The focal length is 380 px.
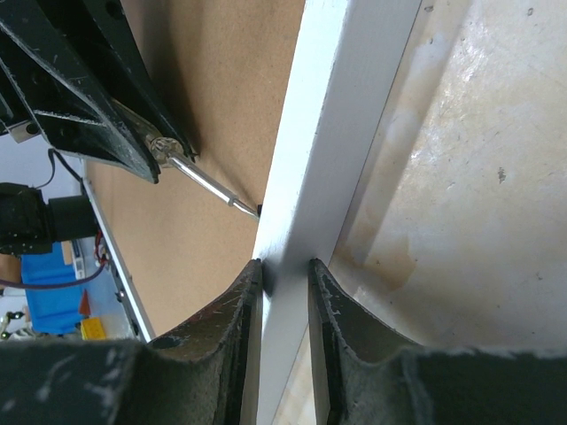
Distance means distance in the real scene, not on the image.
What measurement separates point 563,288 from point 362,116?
0.229 feet

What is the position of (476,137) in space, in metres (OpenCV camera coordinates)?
(0.049, -0.019, 0.096)

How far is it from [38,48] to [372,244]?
16.4 cm

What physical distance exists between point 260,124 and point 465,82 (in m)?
0.099

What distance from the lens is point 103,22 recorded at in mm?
187

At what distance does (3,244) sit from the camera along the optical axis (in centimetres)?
47.8

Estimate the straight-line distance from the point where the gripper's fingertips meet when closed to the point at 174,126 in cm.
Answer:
9.7

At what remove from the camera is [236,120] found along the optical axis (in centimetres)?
19.5

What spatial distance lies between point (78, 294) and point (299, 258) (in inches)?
39.12

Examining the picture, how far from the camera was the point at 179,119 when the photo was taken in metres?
0.258

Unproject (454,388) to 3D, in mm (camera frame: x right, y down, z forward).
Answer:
(15, 15, 32)

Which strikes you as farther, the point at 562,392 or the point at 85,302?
the point at 85,302

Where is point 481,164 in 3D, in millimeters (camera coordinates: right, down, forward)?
(51, -12, 96)

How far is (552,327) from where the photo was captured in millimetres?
87

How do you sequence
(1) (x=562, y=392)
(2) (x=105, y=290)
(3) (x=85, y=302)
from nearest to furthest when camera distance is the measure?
(1) (x=562, y=392) < (2) (x=105, y=290) < (3) (x=85, y=302)

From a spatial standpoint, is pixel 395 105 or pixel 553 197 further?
pixel 395 105

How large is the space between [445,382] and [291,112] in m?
0.101

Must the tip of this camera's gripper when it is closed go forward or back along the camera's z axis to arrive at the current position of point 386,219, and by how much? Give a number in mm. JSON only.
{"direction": "back", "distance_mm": 24}

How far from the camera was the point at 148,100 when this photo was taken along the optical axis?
0.623ft

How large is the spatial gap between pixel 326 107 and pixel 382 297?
67mm

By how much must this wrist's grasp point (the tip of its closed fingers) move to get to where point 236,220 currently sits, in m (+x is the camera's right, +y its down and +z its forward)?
(-0.026, -0.017, 0.057)

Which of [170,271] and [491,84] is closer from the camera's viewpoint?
[491,84]

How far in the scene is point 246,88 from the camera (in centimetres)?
18.2

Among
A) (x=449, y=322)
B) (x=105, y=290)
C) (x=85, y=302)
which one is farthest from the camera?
(x=85, y=302)

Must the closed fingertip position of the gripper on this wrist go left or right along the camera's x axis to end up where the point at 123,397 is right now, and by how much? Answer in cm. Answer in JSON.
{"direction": "left", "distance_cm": 1.6}

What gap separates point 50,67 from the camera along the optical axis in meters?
0.171

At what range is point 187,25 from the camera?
0.750ft
